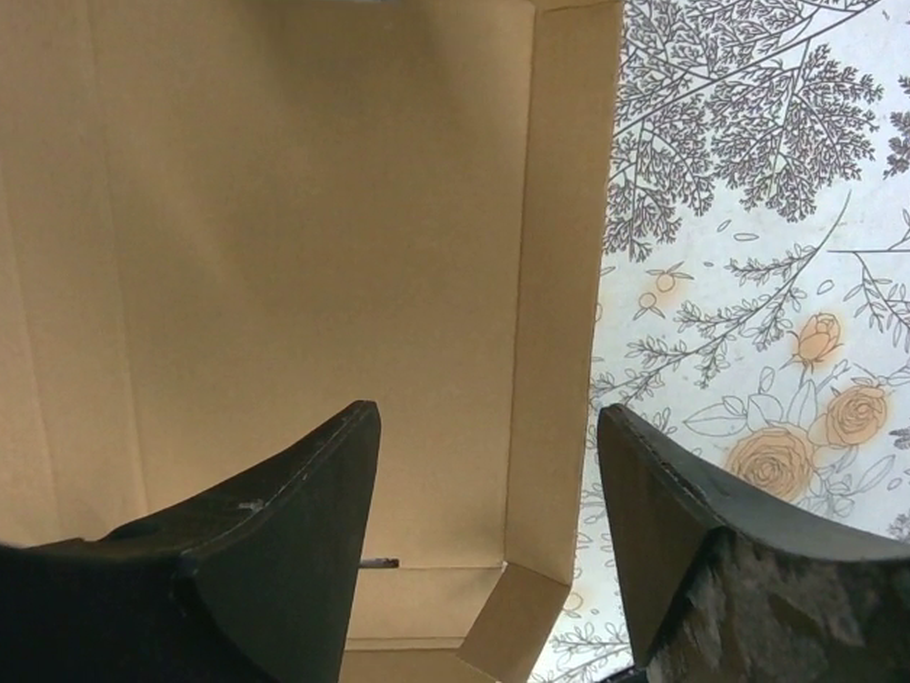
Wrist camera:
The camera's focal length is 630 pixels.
<question>Operator question: is the box seen at (239, 203) on the right of the gripper? (yes/no)</question>
<answer>no</answer>
<question>Would the gripper still be short of the box seen at (239, 203) after advancing 40 millimeters in the direction it points? (yes/no)</question>
<answer>yes</answer>
